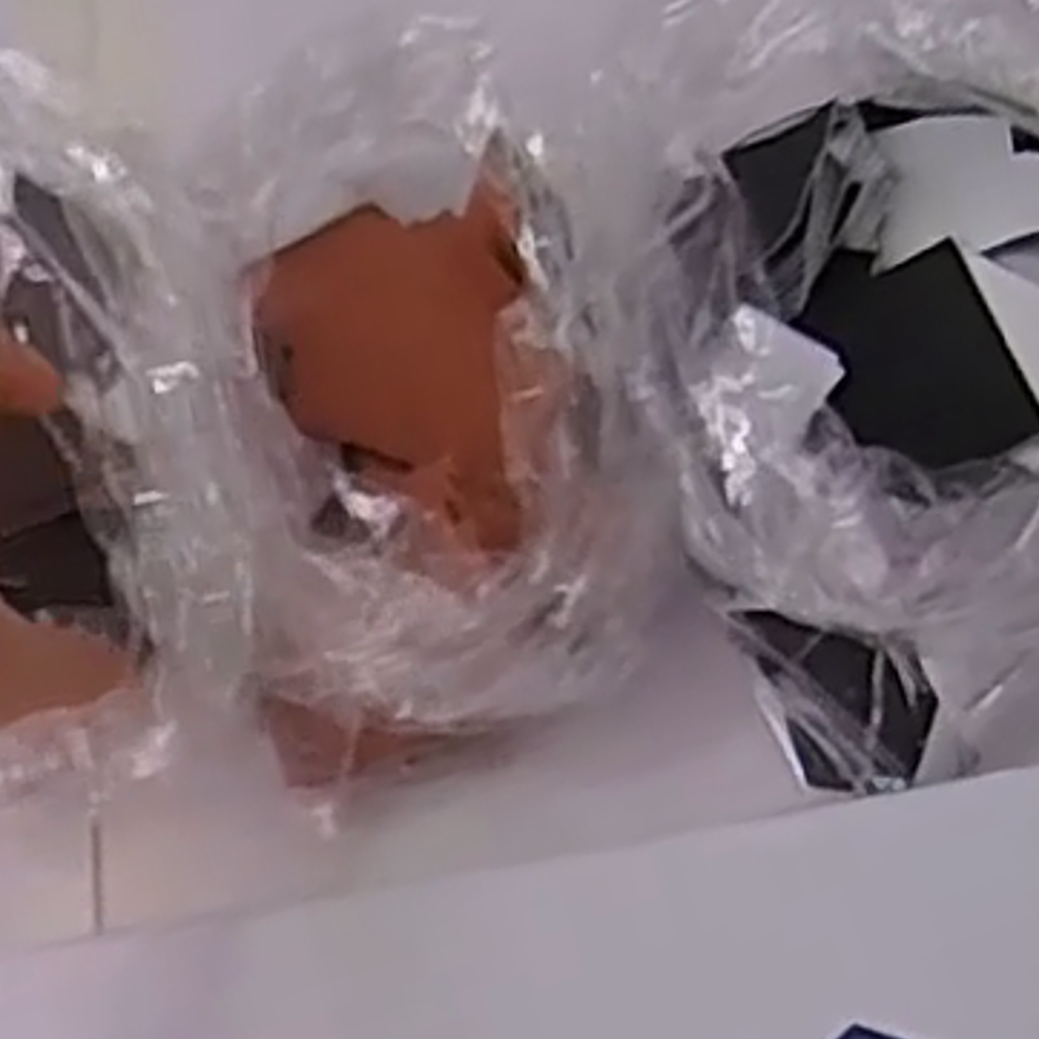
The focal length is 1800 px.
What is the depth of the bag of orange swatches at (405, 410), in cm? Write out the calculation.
Endpoints: (395, 26), (483, 737)
Real span ≈ 20.2 cm
Span in pixels = √((483 - 395)² + (737 - 26)²) = 716 px
Depth = focal length × real span / span in pixels = 1800 × 20.2 / 716 = 50.8 cm
